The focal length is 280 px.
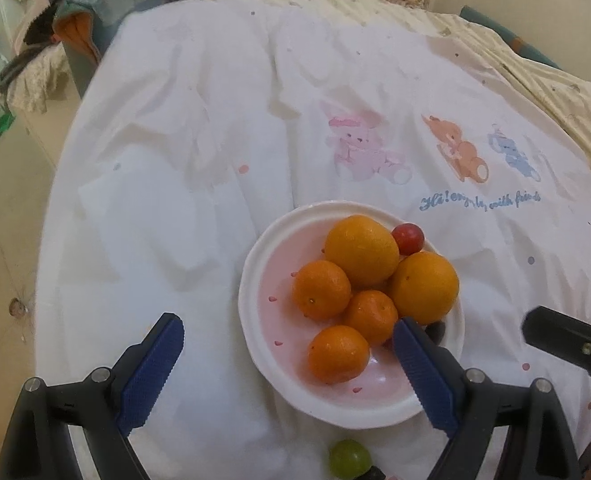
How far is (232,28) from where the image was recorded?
434 mm

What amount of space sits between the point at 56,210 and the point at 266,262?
0.243m

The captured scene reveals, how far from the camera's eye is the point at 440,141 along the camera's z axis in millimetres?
348

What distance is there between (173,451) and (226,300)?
0.122 metres

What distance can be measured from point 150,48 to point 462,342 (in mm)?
520

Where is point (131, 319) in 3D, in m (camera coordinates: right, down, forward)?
(-0.118, 0.058, 0.168)

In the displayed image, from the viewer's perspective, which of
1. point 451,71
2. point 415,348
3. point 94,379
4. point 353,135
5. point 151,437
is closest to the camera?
point 94,379

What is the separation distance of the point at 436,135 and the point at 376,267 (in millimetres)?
273

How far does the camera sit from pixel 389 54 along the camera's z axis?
1.618ft

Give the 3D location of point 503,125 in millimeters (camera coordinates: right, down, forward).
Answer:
(441, -241, 422)

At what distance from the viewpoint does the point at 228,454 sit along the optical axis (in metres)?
0.139

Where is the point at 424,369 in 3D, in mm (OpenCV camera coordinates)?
(45, 44, 80)

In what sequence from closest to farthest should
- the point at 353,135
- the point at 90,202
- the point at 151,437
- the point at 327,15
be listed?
the point at 151,437 → the point at 90,202 → the point at 353,135 → the point at 327,15

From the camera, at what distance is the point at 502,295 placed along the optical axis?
23.1 cm

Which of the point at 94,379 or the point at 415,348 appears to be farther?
the point at 415,348

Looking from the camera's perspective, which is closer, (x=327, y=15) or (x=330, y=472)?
(x=330, y=472)

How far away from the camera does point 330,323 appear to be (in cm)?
21.1

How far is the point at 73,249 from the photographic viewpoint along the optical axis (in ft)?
0.645

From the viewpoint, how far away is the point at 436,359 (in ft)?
0.254

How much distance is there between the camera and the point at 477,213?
281 millimetres

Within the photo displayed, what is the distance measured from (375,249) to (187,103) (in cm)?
28.8

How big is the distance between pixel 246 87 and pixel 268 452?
1.361ft

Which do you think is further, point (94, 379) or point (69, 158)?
point (69, 158)
